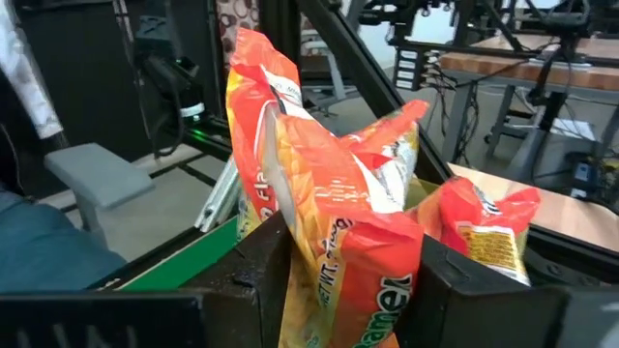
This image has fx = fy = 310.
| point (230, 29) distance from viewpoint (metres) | 2.22 |
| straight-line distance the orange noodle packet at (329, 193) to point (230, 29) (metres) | 2.43 |
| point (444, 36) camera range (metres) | 1.45 |
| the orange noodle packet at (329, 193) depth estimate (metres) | 0.08 |
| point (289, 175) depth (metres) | 0.09 |
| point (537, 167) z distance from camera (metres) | 1.49 |
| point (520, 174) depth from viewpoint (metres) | 1.47 |
